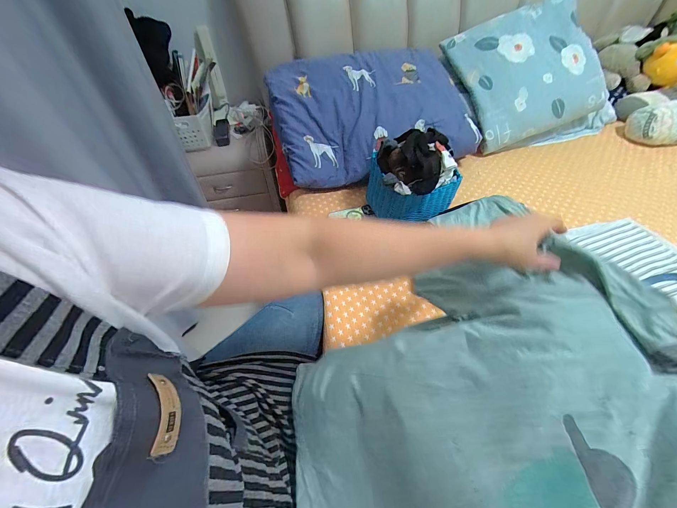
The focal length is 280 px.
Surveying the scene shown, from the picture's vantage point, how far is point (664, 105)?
1051 mm

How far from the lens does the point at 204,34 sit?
49.37 inches

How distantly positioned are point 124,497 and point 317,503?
372mm

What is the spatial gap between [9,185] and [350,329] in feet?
1.904

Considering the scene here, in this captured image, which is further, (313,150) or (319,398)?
(313,150)

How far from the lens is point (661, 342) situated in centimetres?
31.9

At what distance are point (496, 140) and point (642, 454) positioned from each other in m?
1.012

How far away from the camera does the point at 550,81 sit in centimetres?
100.5

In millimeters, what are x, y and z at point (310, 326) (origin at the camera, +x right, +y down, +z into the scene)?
(-63, 165, 647)

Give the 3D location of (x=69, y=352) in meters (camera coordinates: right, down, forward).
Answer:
(-0.165, 0.060, 0.174)

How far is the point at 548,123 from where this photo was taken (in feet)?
3.509

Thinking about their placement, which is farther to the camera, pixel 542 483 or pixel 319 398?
pixel 319 398

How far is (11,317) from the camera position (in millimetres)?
151

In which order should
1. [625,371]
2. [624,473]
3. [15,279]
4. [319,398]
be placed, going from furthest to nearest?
[319,398]
[625,371]
[624,473]
[15,279]

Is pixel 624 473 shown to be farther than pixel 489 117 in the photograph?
No

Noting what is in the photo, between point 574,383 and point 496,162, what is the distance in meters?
0.937

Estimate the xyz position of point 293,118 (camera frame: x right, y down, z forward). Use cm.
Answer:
(-15.3, -46.6, 97.8)

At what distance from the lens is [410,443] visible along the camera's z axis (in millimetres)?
392

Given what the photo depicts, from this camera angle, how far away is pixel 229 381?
483 mm

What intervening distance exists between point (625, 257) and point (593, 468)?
624mm

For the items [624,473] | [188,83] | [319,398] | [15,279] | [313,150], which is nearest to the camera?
[15,279]

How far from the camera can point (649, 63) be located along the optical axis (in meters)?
1.187

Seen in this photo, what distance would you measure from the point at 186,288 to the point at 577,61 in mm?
1438
